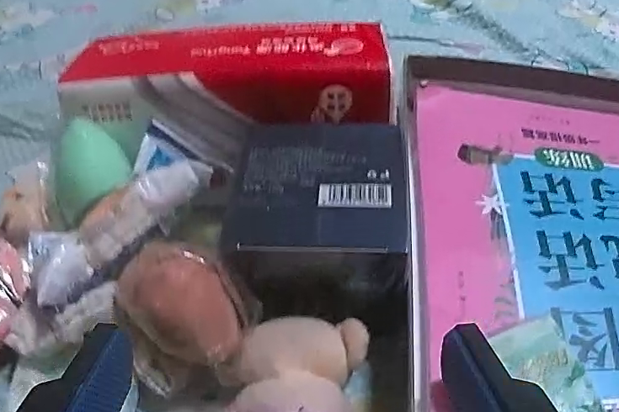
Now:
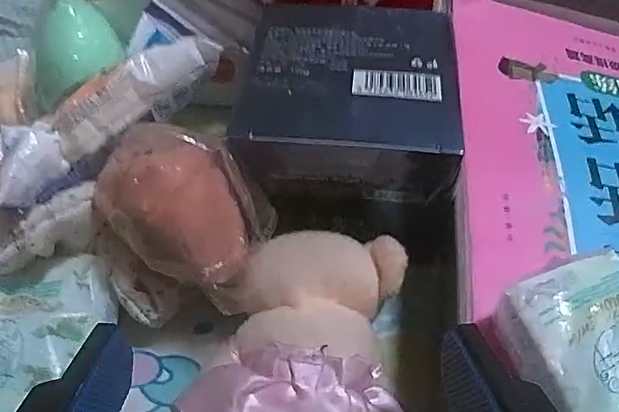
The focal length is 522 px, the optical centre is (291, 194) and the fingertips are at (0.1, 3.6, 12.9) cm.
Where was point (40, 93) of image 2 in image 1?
[63, 207]
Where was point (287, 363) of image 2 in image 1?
out of view
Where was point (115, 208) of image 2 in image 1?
[134, 306]
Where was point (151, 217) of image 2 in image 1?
[162, 311]
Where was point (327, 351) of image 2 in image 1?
[304, 411]
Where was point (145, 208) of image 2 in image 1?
[157, 305]
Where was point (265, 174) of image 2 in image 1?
[252, 275]
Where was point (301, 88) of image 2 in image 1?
[278, 204]
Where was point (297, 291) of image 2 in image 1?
[281, 365]
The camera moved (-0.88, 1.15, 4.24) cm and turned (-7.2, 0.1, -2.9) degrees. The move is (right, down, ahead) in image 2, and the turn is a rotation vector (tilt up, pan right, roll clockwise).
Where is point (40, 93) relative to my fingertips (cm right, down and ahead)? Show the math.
In image 1: (63, 207)
Lens distortion: too large to triangulate
Depth ≈ 19.6 cm
Right of the camera ≈ -10.4 cm
Down from the camera ≈ -4.2 cm
Offset = (right, down, depth) - fingertips = (-10.4, -4.2, 19.6) - (0.1, 3.6, 12.9) = (-10.5, -7.8, 6.7) cm
Between the fingers? no
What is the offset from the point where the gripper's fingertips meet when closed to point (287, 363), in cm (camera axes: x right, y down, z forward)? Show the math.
In image 1: out of view, so can't triangulate
Depth ≈ 13.5 cm
Right of the camera ≈ -0.1 cm
Down from the camera ≈ 4.6 cm
Offset = (right, down, depth) - fingertips = (-0.1, 4.6, 13.5) - (0.1, 3.6, 12.9) = (-0.2, 1.0, 0.6) cm
Between the fingers? maybe
